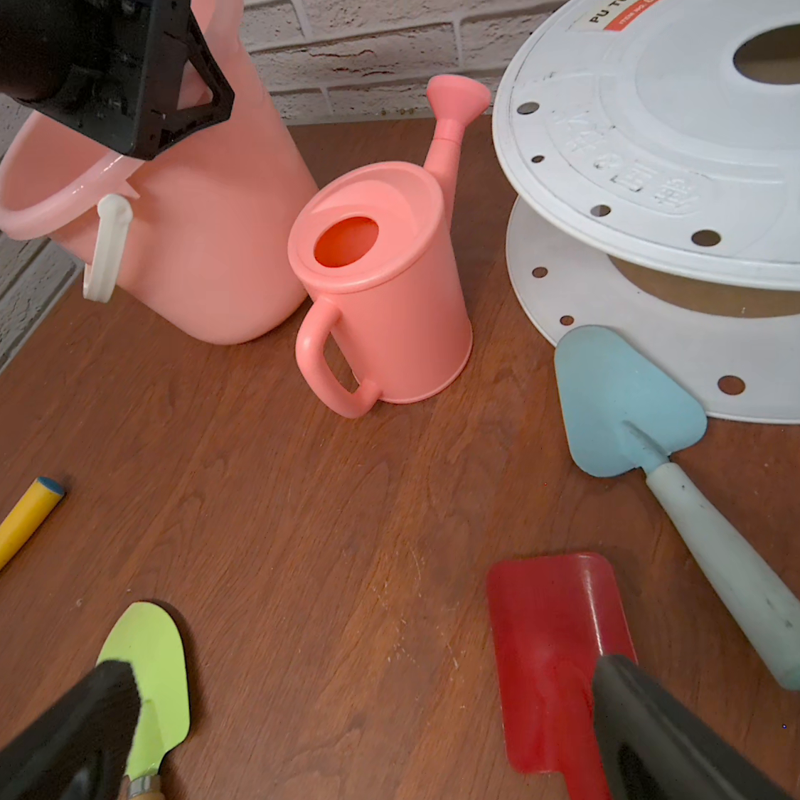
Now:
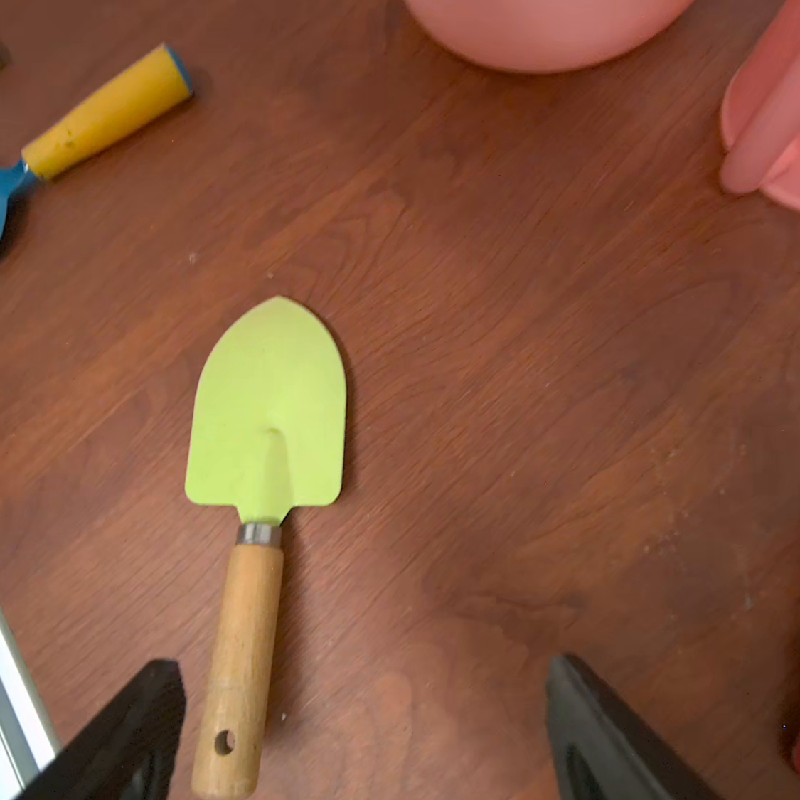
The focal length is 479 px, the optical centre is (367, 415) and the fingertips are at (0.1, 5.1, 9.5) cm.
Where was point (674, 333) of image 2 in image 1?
[366, 507]
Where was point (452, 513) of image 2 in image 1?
[270, 699]
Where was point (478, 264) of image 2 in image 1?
[249, 519]
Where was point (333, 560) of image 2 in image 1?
[202, 780]
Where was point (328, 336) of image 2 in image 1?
[169, 616]
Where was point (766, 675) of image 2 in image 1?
[482, 710]
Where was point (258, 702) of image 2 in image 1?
out of view
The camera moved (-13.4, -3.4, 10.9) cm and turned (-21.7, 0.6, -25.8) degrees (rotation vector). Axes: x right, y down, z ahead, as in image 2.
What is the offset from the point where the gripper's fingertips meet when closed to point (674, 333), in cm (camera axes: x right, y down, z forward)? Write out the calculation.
Same point in image 1: (366, 507)
Lens distortion: small
Corrected for the turn = (366, 507) rotated by (21.7, -0.6, 25.8) degrees = (362, 319)
Parallax in x = 362 - 674 = -312 px
Pixels from centre = 362 - 367 = -5 px
Depth = (focal length * move right - pixels from centre * move ahead) / parallax = (479 * (-13.4) - (-5) * 10.9) / (-312) = (-6418.6 - (-54.5)) / (-312) = -6364.1 / (-312) = 20.4 cm
Right of the camera ~ 13.1 cm
Down from the camera ~ -3.3 cm
From the fingertips = (right, down, depth) - fingertips = (13.1, -3.3, 20.4) - (0.1, 5.1, 9.5) = (13.0, -8.4, 10.9) cm
If I closed now, would that point be between the fingertips? no
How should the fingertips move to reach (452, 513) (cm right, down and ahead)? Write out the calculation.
Same point in image 1: (270, 699)
Lens distortion: small
Corrected for the turn = (270, 699) rotated by (21.7, -0.6, 25.8) degrees = (212, 436)
Parallax in x = 212 - 452 = -240 px
Pixels from centre = 212 - 367 = -155 px
Depth = (focal length * move right - pixels from centre * move ahead) / parallax = (479 * (-13.4) - (-155) * 10.9) / (-240) = (-6418.6 - (-1689.5)) / (-240) = -4729.1 / (-240) = 19.7 cm
Right of the camera ~ 3.5 cm
Down from the camera ~ 3.7 cm
From the fingertips = (right, down, depth) - fingertips = (3.5, 3.7, 19.7) - (0.1, 5.1, 9.5) = (3.4, -1.4, 10.2) cm
If I closed now, would that point be between the fingertips? no
